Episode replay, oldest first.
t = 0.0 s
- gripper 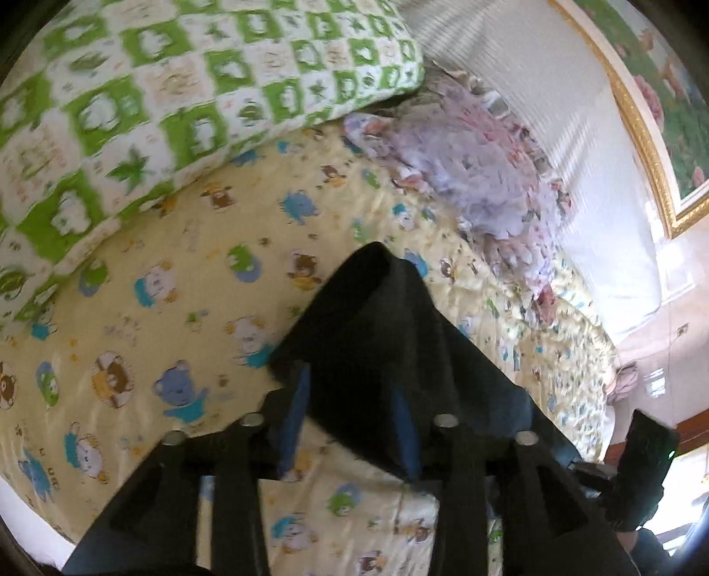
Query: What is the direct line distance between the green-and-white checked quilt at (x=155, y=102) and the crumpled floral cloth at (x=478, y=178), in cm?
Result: 36.9 cm
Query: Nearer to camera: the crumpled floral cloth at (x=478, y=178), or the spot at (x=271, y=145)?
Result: the spot at (x=271, y=145)
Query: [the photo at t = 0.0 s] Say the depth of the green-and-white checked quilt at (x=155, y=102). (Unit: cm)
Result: 9.6 cm
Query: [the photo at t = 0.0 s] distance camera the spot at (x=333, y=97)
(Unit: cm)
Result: 22.9 cm
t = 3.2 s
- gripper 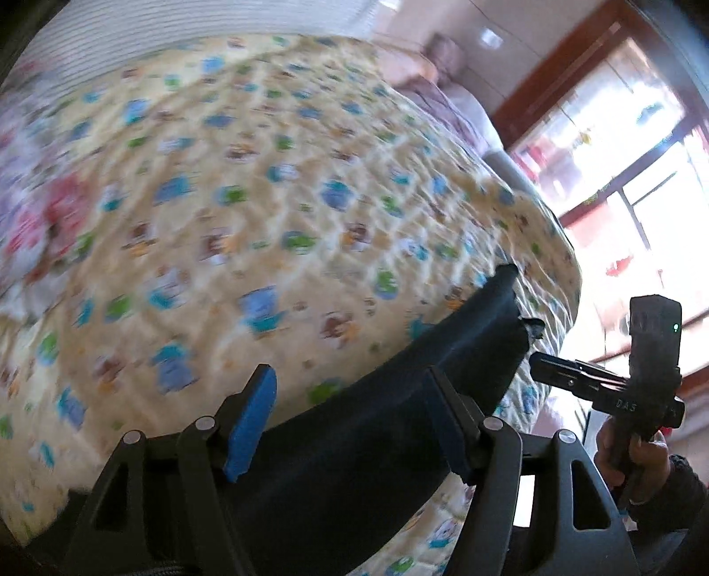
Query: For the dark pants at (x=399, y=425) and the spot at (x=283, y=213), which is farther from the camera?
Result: the spot at (x=283, y=213)
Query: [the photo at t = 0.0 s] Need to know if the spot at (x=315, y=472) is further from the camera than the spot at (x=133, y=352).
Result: yes
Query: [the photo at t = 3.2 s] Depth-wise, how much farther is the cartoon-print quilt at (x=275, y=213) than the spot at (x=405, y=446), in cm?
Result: 4.5 cm
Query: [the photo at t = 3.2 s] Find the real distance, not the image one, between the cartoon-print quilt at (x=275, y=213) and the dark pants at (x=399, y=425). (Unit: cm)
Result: 19.2 cm
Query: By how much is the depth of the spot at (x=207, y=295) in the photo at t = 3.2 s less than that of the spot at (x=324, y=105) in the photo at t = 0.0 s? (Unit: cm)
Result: 5.3 cm
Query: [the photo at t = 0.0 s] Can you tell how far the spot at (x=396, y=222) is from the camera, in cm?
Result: 27.8 cm
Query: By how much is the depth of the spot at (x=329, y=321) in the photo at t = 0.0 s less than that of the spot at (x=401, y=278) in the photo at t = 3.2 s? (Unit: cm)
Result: 6.7 cm
